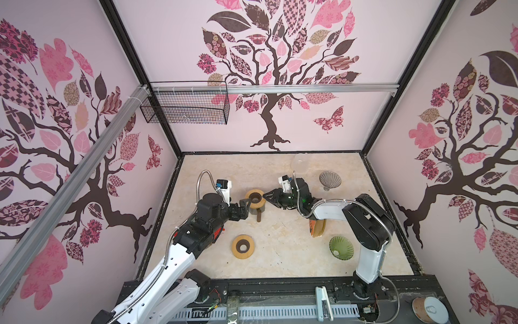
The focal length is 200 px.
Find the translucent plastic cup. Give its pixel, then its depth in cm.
(301, 162), 115.3 cm
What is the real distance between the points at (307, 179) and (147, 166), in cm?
82.9
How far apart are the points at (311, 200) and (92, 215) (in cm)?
76.1
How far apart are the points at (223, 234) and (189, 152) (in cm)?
61.9
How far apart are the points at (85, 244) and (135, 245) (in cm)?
25.0
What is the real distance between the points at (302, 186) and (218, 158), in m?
0.64
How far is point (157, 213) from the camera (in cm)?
102.1
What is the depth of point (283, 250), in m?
0.86
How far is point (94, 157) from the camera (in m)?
0.61
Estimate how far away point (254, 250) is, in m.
0.85
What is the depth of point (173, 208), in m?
0.98
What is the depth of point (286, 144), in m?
1.24
